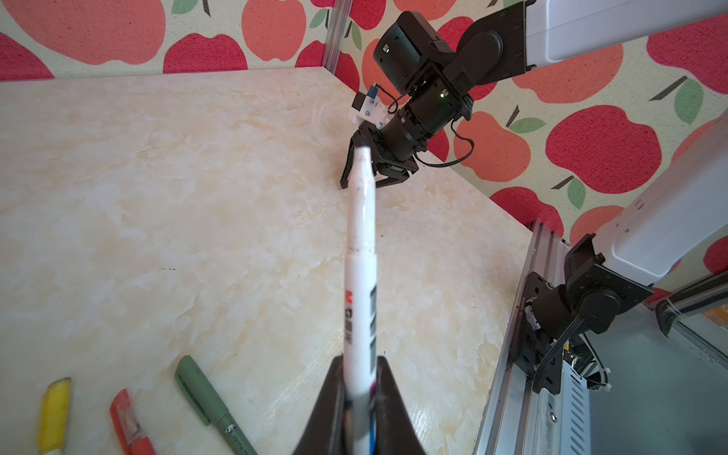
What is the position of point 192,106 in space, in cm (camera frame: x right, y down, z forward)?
(-28.8, -18.8, 44.3)

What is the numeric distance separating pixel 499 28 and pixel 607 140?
442 mm

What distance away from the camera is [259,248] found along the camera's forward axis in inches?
12.65

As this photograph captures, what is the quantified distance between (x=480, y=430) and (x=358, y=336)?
1.004 feet

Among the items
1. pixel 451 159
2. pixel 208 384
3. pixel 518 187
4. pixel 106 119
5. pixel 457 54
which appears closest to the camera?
pixel 208 384

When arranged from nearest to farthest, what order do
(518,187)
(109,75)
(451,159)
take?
(109,75) < (518,187) < (451,159)

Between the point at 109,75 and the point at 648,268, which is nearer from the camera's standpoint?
the point at 648,268

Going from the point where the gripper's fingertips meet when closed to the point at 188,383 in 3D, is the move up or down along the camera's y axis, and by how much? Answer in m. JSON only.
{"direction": "down", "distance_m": 0.075}

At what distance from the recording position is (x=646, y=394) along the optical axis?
15.72 inches

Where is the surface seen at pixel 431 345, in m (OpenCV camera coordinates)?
(0.092, 0.146, 0.321)

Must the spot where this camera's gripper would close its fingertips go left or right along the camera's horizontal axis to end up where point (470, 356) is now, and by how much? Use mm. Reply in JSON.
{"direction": "right", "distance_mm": 146}

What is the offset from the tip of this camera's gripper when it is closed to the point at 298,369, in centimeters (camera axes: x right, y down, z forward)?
(-6.0, 8.7, 16.1)

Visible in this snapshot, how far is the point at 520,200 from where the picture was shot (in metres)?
0.642

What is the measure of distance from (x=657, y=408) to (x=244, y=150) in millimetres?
745

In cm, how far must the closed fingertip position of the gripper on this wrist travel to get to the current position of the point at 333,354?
20.0

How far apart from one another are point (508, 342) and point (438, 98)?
1.088 ft

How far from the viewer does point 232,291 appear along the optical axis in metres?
0.278

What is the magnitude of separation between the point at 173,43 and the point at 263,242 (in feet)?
1.469

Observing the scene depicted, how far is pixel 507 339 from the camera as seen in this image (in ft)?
1.218

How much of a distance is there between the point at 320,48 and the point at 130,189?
2.158 feet

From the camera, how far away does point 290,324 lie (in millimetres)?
278

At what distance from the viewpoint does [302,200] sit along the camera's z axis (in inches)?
15.62

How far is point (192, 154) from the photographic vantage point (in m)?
0.378

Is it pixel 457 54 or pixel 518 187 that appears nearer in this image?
pixel 457 54

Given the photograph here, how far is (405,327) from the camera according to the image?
1.063 feet

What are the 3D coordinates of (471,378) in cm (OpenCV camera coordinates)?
(13.8, 17.9, 31.3)

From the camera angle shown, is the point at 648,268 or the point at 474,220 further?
the point at 474,220
